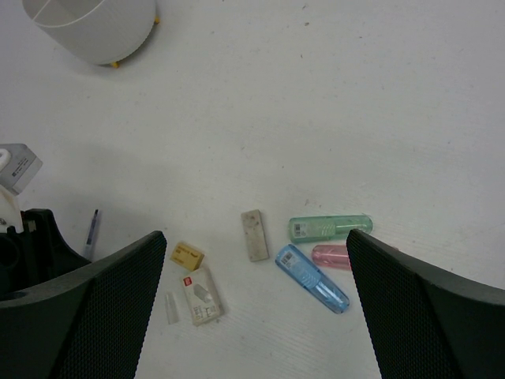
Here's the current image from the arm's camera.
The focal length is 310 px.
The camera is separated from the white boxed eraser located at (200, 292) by 329mm.
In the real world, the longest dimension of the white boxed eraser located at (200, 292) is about 53mm.
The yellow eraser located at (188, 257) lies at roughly 346mm from the camera.
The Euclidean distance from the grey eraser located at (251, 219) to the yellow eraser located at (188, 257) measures 82mm.
